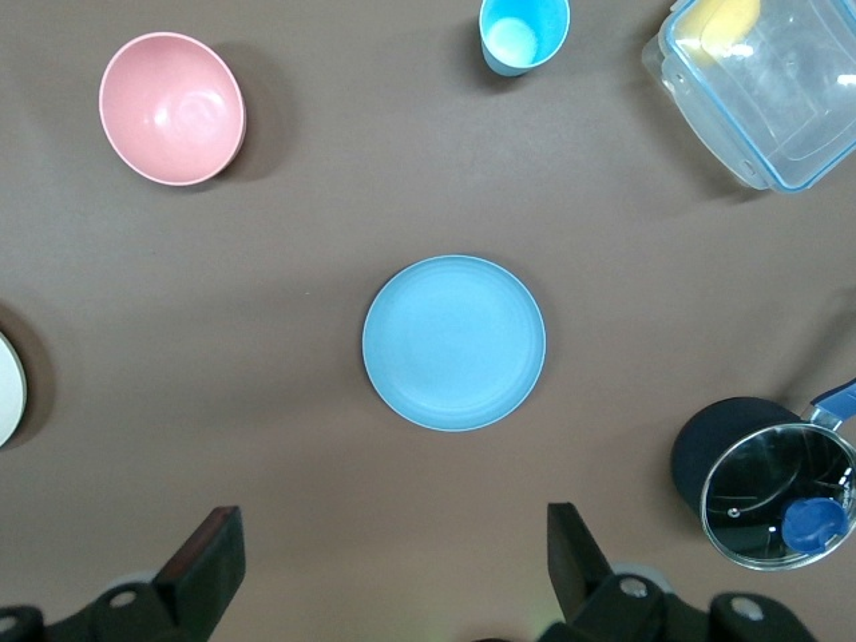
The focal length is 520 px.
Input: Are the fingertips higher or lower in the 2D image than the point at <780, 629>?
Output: higher
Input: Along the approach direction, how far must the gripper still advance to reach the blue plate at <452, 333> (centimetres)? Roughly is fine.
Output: 42
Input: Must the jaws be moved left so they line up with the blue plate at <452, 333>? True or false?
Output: false
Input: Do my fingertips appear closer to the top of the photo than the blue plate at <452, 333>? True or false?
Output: false
